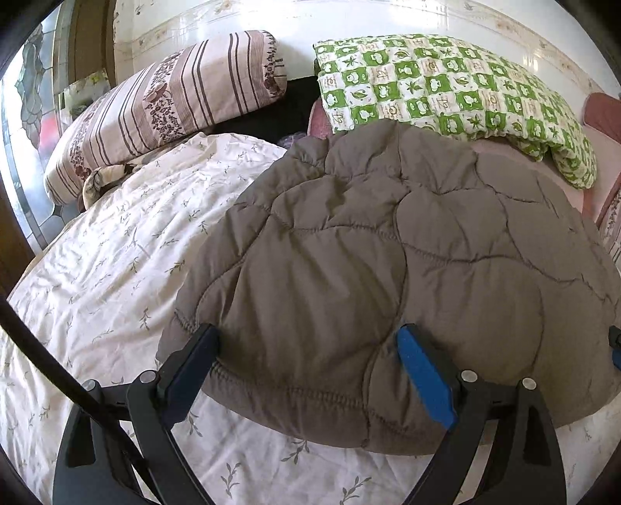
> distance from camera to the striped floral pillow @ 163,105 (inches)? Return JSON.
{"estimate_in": 14.1}
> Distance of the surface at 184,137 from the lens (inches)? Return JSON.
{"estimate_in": 17.7}
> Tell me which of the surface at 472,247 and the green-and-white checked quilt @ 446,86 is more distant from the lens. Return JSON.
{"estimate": "green-and-white checked quilt @ 446,86"}
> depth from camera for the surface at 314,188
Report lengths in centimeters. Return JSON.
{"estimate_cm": 18.3}
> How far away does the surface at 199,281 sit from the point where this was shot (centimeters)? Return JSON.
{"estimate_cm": 12.9}
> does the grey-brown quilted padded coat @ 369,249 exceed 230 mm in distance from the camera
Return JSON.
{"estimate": false}
